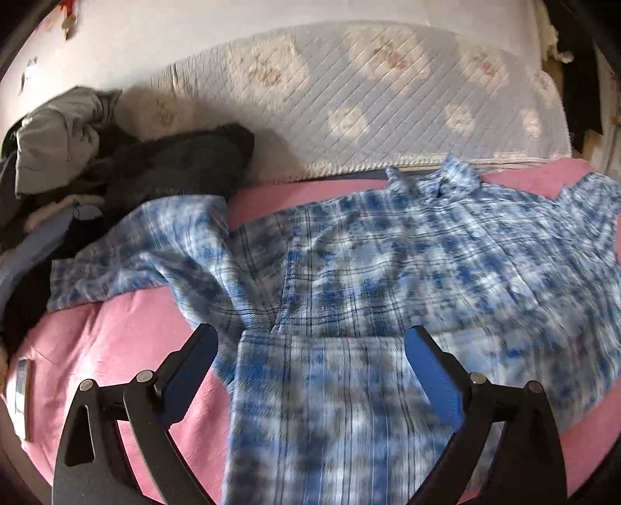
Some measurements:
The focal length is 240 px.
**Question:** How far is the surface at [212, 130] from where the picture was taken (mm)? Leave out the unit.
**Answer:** 401

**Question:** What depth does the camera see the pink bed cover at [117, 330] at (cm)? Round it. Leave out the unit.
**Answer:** 21

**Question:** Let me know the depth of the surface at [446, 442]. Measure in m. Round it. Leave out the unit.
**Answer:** 0.11

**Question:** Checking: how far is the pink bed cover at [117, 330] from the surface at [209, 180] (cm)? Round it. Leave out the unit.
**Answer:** 26

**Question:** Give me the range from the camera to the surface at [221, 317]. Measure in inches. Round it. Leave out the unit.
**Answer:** 8

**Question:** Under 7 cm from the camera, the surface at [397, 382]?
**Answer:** No

